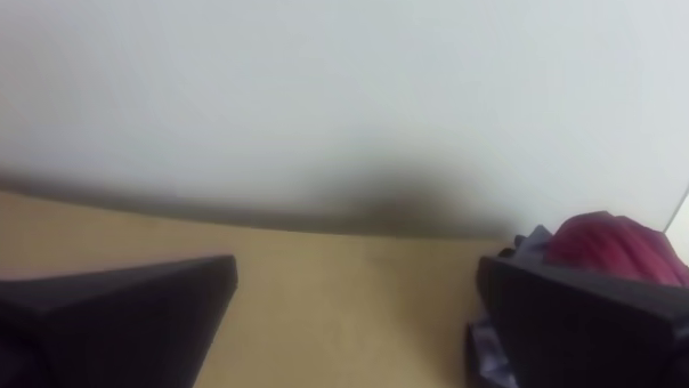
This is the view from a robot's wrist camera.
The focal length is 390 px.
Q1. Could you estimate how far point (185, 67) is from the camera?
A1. 47.3cm

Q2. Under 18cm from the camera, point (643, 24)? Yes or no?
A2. No

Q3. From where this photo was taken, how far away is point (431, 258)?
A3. 44.4cm

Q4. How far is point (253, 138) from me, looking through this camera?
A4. 53.7cm

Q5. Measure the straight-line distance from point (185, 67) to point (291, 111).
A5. 15.8cm

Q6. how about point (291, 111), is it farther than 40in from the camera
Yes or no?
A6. No

